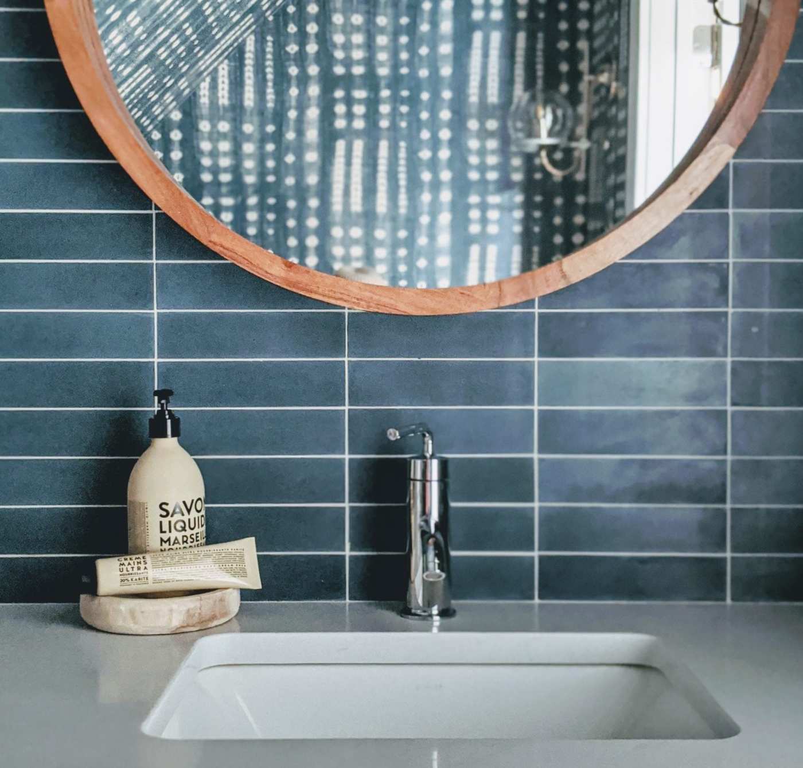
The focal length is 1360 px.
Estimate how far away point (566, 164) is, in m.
1.39
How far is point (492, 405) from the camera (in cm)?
142.8
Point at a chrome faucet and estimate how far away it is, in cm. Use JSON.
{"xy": [427, 530], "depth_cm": 134.7}
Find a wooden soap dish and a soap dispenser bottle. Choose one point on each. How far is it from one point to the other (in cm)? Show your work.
Wooden soap dish: pixel (160, 613), depth ≈ 128.6 cm
Soap dispenser bottle: pixel (166, 489), depth ≈ 133.4 cm
Difference across the image ≈ 11.3 cm
Depth difference = 133.4 - 128.6 = 4.8 cm
Total distance = √(difference across the image² + depth difference²) = √(11.3² + 4.8²) = 12.3 cm
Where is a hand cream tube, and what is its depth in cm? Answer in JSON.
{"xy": [182, 569], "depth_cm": 130.7}
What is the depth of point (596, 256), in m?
1.39
